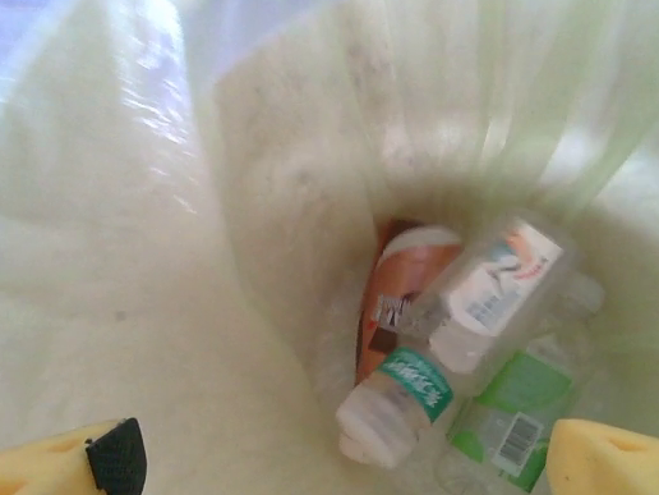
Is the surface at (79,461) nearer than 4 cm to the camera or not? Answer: no
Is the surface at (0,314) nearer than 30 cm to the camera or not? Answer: yes
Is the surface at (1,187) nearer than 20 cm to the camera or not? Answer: yes
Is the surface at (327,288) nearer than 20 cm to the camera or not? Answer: no
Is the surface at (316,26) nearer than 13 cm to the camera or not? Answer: no
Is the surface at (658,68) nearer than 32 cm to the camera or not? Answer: yes
